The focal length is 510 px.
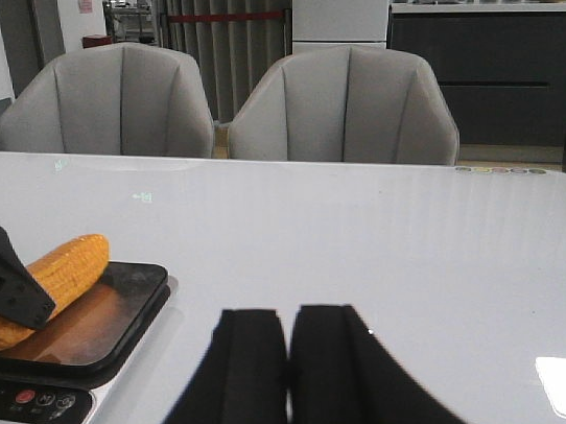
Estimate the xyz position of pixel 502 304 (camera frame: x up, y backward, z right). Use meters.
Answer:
(-0.085, -0.483, 0.203)

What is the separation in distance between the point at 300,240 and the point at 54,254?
0.284 meters

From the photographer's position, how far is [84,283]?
41.5 centimetres

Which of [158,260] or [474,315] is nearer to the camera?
[474,315]

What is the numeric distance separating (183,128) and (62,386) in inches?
33.24

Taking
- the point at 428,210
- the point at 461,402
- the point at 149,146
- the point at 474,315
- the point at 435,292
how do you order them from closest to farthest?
the point at 461,402
the point at 474,315
the point at 435,292
the point at 428,210
the point at 149,146

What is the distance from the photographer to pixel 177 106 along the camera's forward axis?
3.759 ft

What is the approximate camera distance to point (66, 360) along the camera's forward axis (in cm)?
35.4

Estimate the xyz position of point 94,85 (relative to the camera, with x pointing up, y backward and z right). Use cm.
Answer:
(29.9, -120.9, -44.5)

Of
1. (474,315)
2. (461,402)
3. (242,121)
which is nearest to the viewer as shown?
(461,402)

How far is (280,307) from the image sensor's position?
0.480m

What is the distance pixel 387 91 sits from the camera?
3.648 ft

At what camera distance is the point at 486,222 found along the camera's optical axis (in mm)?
651

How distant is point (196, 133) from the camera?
1107 mm

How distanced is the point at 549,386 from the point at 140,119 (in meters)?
1.039

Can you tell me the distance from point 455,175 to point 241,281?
1.471ft

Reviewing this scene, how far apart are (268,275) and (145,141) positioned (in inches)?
30.56

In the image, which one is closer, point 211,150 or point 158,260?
point 158,260

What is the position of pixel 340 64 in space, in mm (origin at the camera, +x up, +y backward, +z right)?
(334, -1163, 131)

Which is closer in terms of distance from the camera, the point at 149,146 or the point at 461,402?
the point at 461,402

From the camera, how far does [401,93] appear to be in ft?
3.595

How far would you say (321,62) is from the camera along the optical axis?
45.73 inches

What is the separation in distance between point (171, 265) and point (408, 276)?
0.251m
